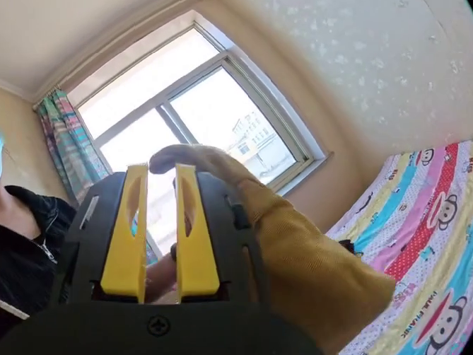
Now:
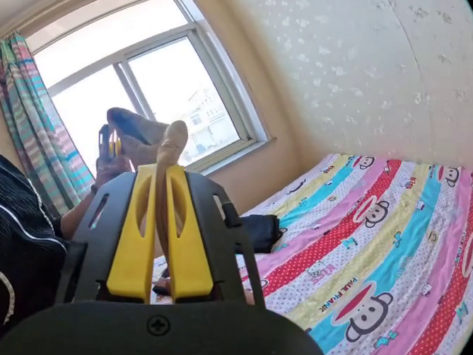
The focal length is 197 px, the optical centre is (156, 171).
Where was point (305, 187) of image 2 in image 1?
[374, 200]
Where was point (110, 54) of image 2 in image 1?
[151, 97]
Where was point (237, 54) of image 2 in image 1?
[275, 72]
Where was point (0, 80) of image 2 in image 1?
[48, 134]
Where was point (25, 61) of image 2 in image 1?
[68, 115]
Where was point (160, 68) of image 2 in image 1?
[203, 103]
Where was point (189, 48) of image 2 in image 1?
[226, 77]
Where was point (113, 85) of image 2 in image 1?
[159, 127]
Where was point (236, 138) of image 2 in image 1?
[292, 161]
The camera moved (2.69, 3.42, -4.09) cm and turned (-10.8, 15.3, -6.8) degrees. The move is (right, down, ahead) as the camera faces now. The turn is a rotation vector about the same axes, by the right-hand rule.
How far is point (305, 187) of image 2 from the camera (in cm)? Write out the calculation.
In image 1: (374, 200)
Lens distortion: too large to triangulate
Depth ≈ 105.8 cm
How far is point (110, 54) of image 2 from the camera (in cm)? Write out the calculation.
In image 1: (151, 97)
Lens distortion: too large to triangulate
Depth ≈ 162.6 cm
